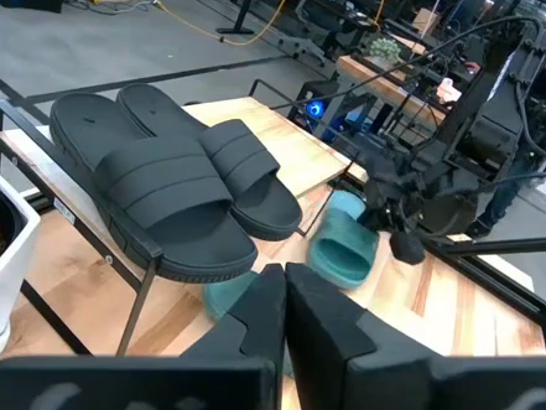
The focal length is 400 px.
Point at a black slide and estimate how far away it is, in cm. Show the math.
Position in the image: (155, 176)
Edges: (103, 216), (205, 152)
Apparent span = √((205 − 103)² + (216 − 152)²) = 120 px
True span ≈ 9.6 cm
Distance = focal length × true span ÷ apparent span = 400 × 9.6 ÷ 120 = 32.0 cm
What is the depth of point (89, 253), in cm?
47.6
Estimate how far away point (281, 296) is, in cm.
8.2
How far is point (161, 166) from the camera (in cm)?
30.2
